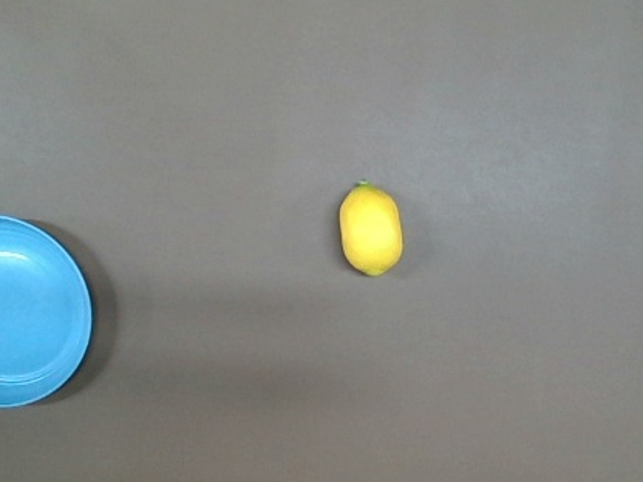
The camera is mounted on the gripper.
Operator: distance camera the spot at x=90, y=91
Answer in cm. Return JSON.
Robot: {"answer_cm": 63.1}
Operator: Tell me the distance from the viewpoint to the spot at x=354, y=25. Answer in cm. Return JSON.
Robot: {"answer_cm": 60.9}
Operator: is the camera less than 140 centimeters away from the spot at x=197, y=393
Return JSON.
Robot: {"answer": true}
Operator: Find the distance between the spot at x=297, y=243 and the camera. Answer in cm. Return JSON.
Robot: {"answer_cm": 62.3}
